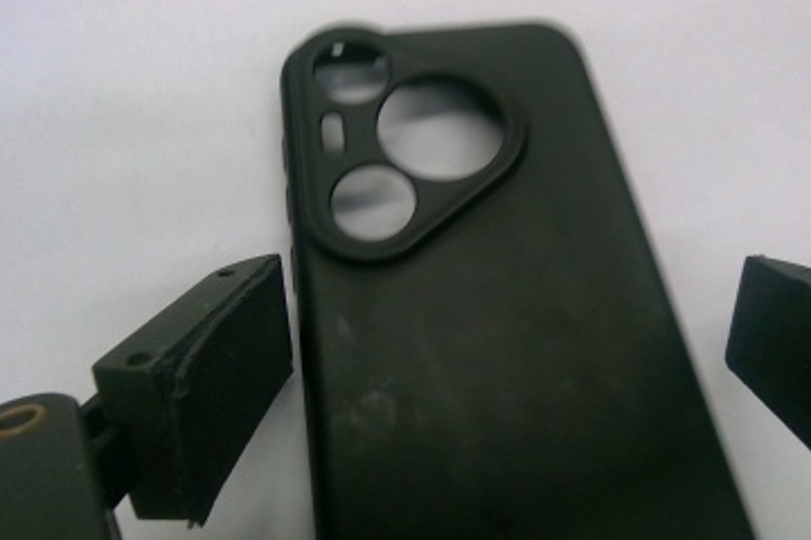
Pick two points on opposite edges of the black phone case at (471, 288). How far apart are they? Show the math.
Real span ≈ 7.5 cm
Endpoints: (297, 303), (656, 273)
Span in pixels = √((656 - 297)² + (303 - 273)²) = 360 px
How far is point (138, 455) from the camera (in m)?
0.061
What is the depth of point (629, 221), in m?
0.109
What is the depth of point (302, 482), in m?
0.093
